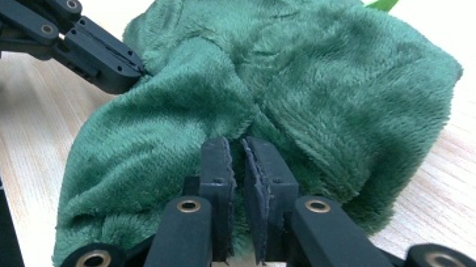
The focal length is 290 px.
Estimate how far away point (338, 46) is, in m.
0.109
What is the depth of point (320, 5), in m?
0.114
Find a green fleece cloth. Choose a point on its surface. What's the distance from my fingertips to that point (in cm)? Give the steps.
Where the fingertips would meet: pixel (233, 159), depth ≈ 11.2 cm
Green fleece cloth: pixel (283, 66), depth ≈ 11.3 cm
Forward = object depth − fingertip depth = 11.3 − 11.2 = 0.1 cm
Right of the fingertips ≈ 2.0 cm
Down from the fingertips ≈ -3.7 cm
Total distance = √(forward² + right² + down²) = √(0.1² + 2.0² + (-3.7)²) = 4.2 cm
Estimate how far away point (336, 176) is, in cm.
10.1
